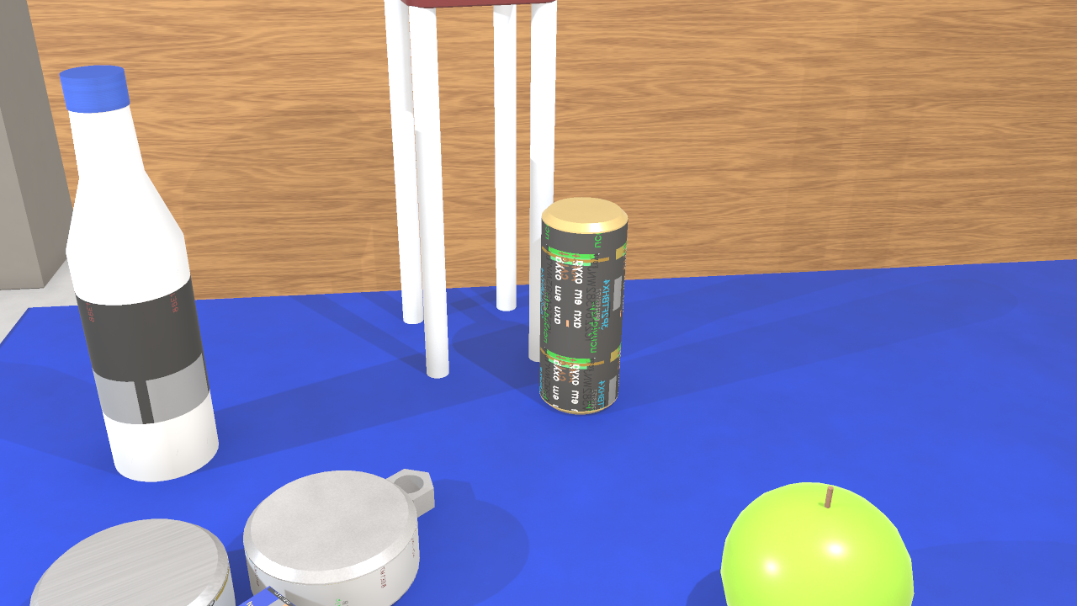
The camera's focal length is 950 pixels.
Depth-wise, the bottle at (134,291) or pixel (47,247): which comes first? the bottle at (134,291)
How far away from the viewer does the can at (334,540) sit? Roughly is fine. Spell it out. forty-six centimetres
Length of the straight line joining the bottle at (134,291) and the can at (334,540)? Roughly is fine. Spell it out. seventeen centimetres
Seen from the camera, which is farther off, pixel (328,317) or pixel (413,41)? pixel (328,317)
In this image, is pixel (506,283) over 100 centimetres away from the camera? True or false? false
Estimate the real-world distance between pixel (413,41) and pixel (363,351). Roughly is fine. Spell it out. twenty-four centimetres
